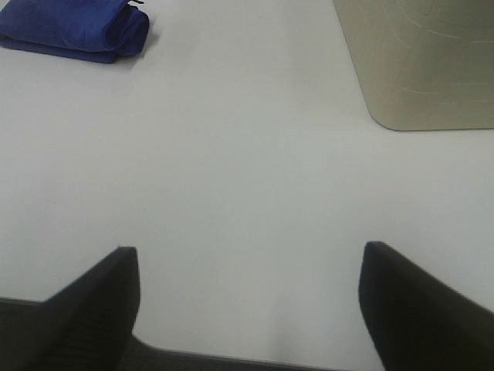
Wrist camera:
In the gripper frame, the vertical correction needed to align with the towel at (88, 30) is 6cm up.
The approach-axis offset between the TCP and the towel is 40cm.
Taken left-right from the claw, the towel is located 18cm to the left.
